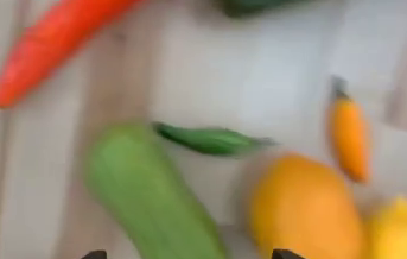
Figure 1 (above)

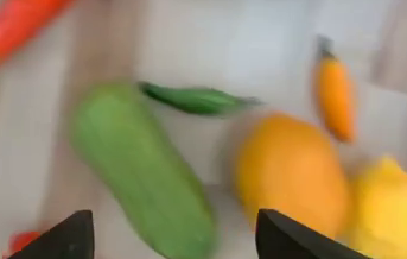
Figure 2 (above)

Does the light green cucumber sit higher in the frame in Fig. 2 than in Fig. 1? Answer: Yes
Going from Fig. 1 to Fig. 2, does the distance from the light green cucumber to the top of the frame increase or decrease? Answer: Decrease
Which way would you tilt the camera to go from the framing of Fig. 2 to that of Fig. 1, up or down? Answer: Up
